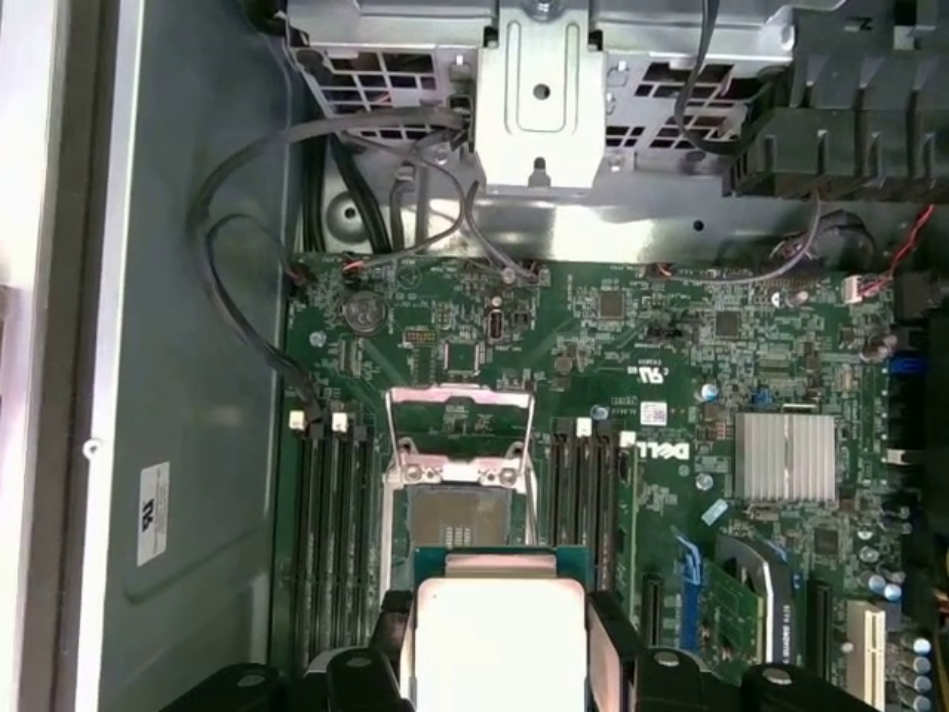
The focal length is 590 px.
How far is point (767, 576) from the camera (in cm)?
22.1
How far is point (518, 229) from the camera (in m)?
0.311
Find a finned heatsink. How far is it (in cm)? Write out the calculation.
Pixel: (782, 456)
Endpoints: (736, 457), (836, 459)
Apparent size = √((836 - 736)² + (459 - 457)²) = 100 px
True size ≈ 4.5 cm
Depth = focal length · true size / apparent size = 590 · 4.5 / 100 = 26.6 cm
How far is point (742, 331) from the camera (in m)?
0.293
